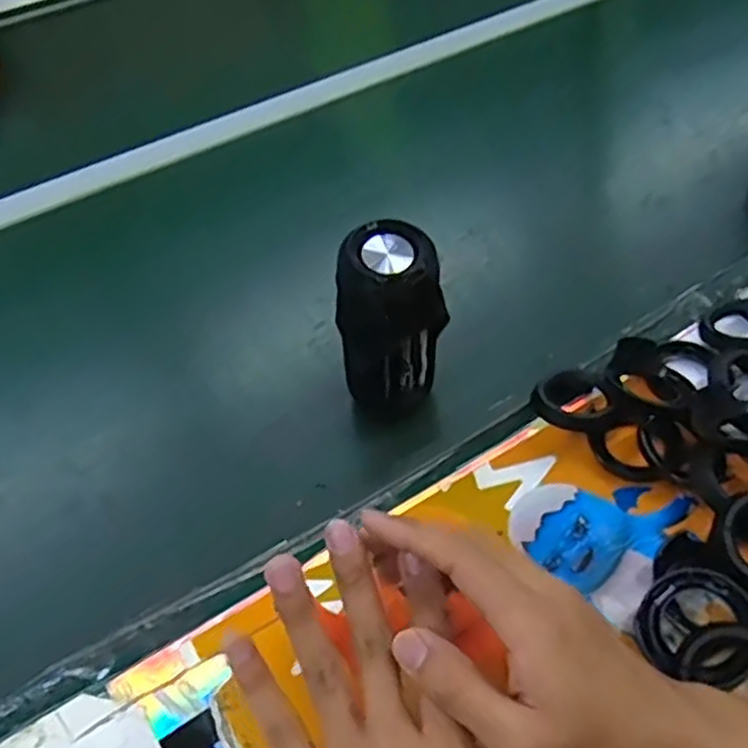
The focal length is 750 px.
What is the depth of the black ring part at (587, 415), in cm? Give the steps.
Edge pixels: (533, 408), (625, 409)
Actual size ≈ 6.4 cm
Apparent size = √((625 - 533)² + (409 - 408)²) = 92 px
Depth = focal length · actual size / apparent size = 750 · 6.4 / 92 = 52.2 cm
